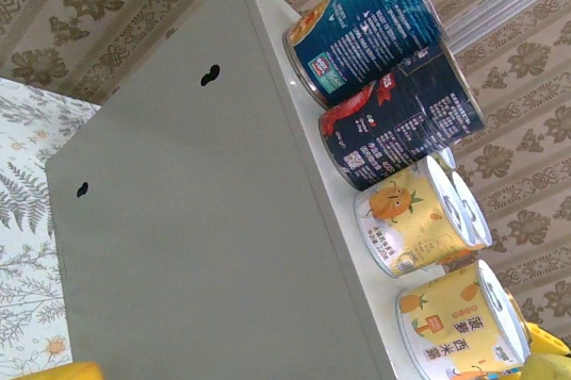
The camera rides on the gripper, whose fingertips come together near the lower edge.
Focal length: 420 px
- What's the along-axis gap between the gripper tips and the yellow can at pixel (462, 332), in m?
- Approx. 0.141 m.
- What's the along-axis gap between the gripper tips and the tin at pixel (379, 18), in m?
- Approx. 0.271 m.
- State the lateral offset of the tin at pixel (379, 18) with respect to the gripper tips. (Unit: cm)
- 5.3 cm to the right.
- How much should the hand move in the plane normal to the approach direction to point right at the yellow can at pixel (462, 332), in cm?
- 10.0 cm to the right, then 10.5 cm down.
